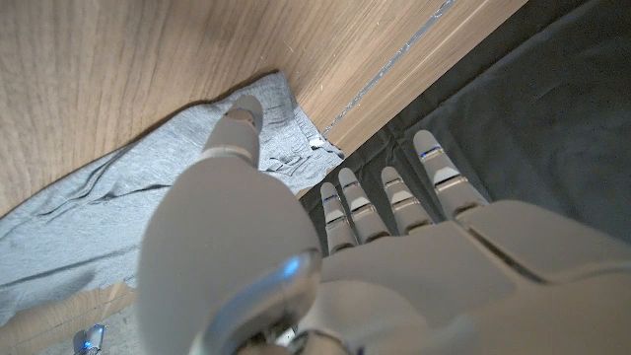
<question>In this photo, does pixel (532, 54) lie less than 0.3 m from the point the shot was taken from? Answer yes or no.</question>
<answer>no</answer>
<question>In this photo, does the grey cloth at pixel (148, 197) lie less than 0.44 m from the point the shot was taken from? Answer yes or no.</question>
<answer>yes</answer>
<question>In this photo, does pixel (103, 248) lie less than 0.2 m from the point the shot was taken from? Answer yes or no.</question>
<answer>no</answer>
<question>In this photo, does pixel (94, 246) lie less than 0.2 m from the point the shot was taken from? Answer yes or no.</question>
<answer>no</answer>
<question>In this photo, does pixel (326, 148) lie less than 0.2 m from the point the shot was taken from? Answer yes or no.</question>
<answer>no</answer>
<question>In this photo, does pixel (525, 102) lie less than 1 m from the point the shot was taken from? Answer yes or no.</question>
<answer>yes</answer>
